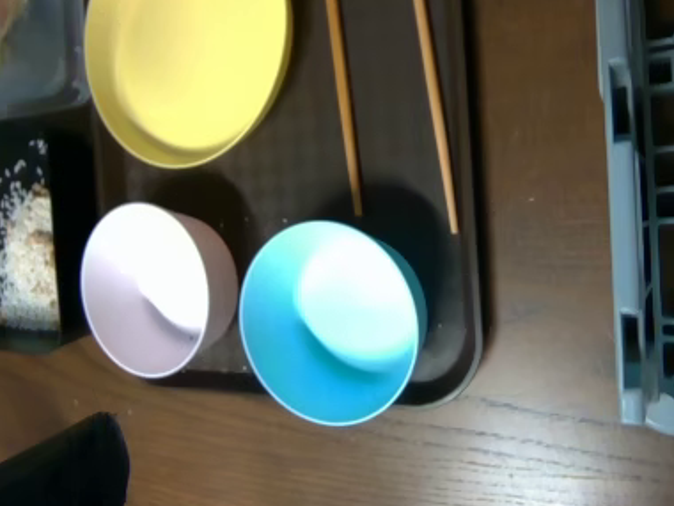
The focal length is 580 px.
In the picture, would the pale yellow plate located at (188, 2) be moved right or left to get to the thin wooden chopstick located at (437, 126)? -> Right
Vertically in the image, from the thin wooden chopstick located at (437, 126) to the pale yellow plate located at (188, 2): up or down? -> Up
